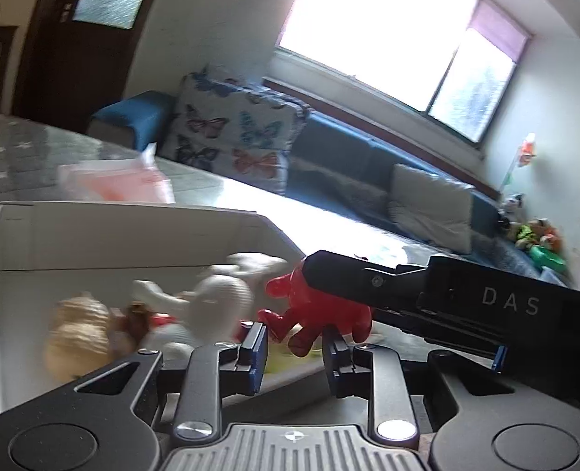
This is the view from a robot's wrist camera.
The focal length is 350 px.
1. what depth is the blue sofa at (340,148) at
Roughly is fine.
6 feet
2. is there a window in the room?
Yes, there's a bright window in the wall above the sofa.
3. So is the pink-and-white plastic bag at (117,181) further from the camera than 0.5 feet, would you say? Answer yes or no.
yes
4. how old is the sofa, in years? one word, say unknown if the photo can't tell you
Unknown
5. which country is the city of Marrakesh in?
Morocco
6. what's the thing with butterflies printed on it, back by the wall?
It's a cushion resting on the sofa.
